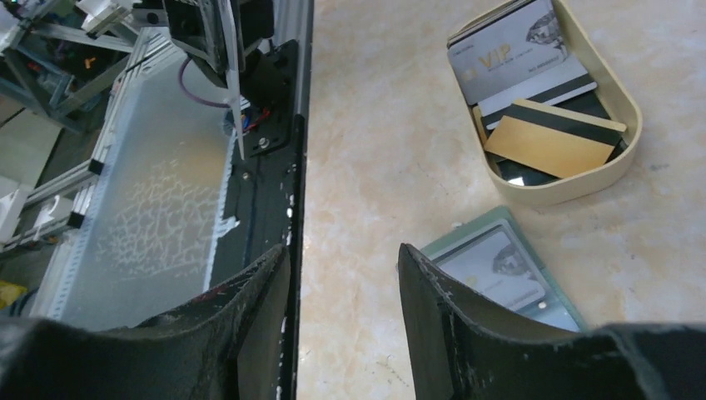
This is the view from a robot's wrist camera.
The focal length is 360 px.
**Where along the depth axis is the sage-green card holder at 499,267, counting from the camera? Use metres. Reply in plain English.**
Depth: 0.263 m.

**What's the distance from my viewpoint to the tan tray at 620,158? Use metres. Reply in plain English.**
I'd estimate 0.224 m.

**Say the depth of the spot at pixel 395,136. Use metres. Reply in plain English.**
It's about 0.384 m away.

**Please report the distance between the lens and the spot at pixel 358,378. Use metres. Reply in plain English.**
Estimated at 0.300 m.

**Tell me if the spot at pixel 365,373 is nearer to the camera than 0.5 m.**
yes

**Say the depth of the spot at pixel 482,99. Use metres. Reply in plain English.**
Estimated at 0.333 m.

**What's farther from the viewpoint: the spot at pixel 75,104 or the spot at pixel 688,102? Reply in plain English.**
The spot at pixel 75,104 is deeper.

